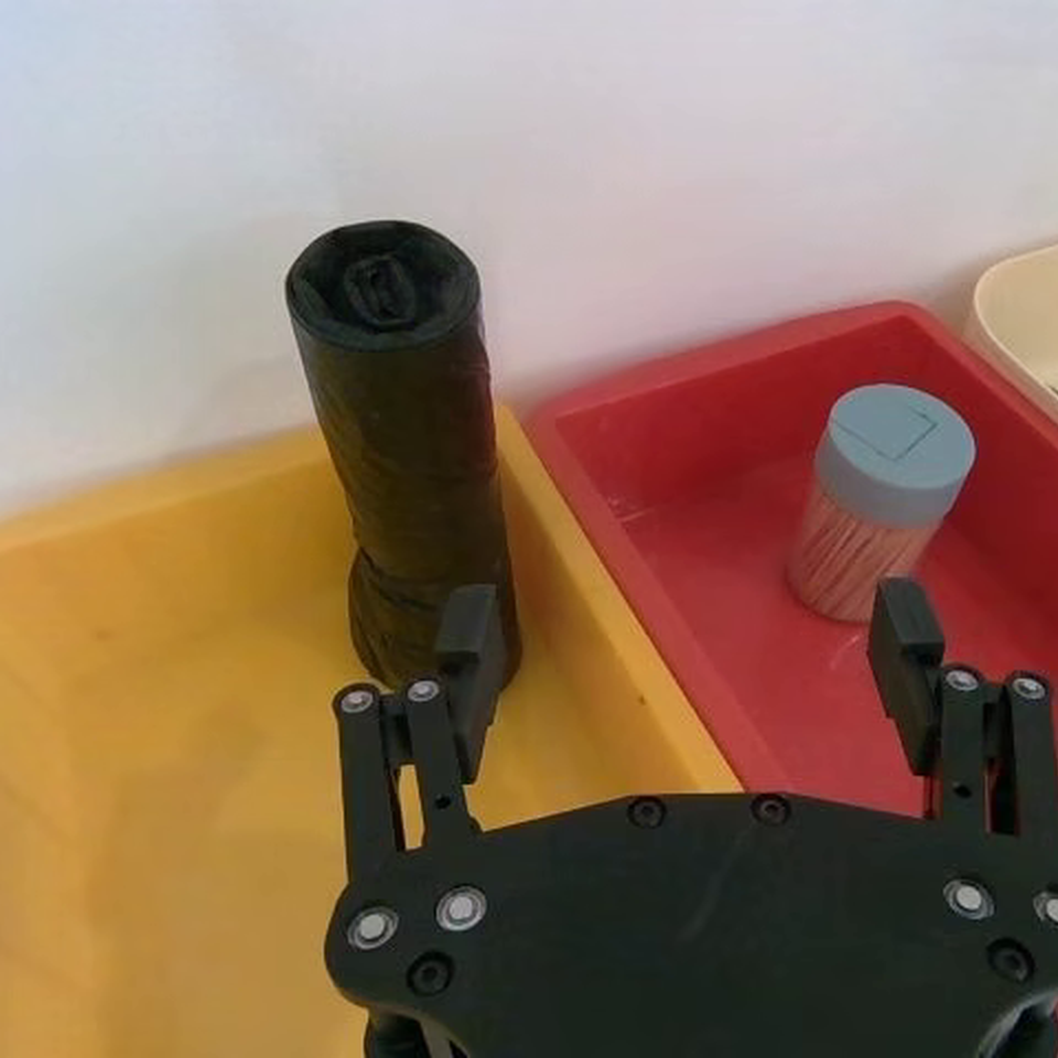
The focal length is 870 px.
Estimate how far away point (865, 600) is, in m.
0.328
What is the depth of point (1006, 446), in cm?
33.4
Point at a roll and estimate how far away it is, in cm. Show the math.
Location: (402, 441)
Endpoints: (333, 462), (495, 443)
Size in pixels = sqrt((495 - 333)**2 + (462 - 443)**2) = 163 px
Actual size ~ 3.9 cm
Depth = focal length * actual size / size in pixels = 870 * 3.9 / 163 = 20.8 cm
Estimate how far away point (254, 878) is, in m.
0.261
